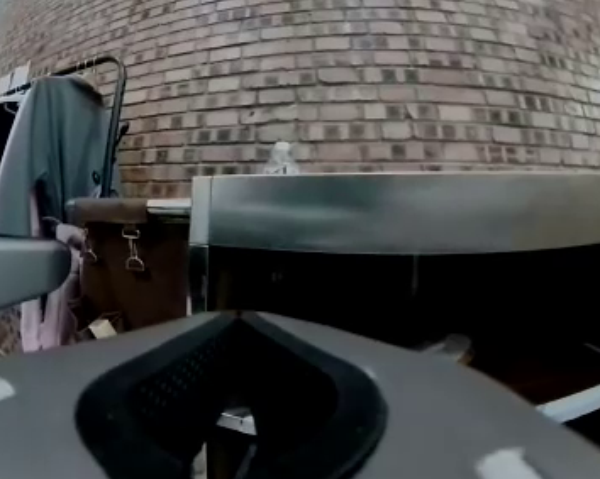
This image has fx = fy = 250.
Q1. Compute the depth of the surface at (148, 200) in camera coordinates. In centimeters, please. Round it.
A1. About 28 cm from the camera.

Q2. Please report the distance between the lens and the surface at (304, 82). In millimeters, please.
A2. Close to 692 mm.

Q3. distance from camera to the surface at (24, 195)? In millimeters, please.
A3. Looks like 313 mm.

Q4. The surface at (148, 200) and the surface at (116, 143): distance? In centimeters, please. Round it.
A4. Straight line: 42 cm.

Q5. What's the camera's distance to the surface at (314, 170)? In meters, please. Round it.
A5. I'd say 0.72 m.

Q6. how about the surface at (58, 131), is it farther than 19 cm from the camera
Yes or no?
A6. Yes

